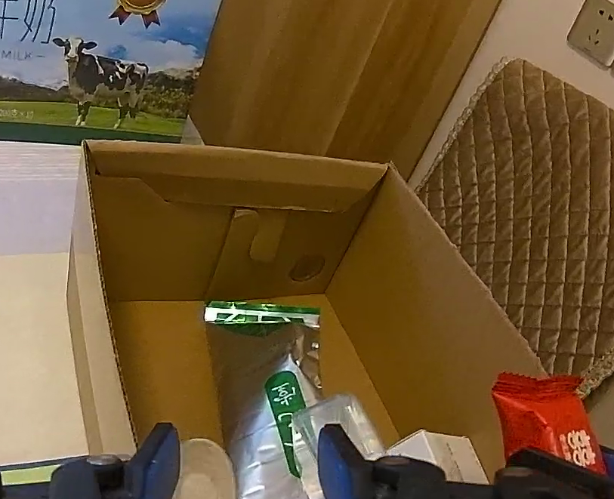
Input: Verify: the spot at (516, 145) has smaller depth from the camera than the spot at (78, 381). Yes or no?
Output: no
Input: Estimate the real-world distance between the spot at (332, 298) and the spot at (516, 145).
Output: 418 mm or so.
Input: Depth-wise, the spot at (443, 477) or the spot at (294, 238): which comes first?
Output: The spot at (443, 477) is closer to the camera.
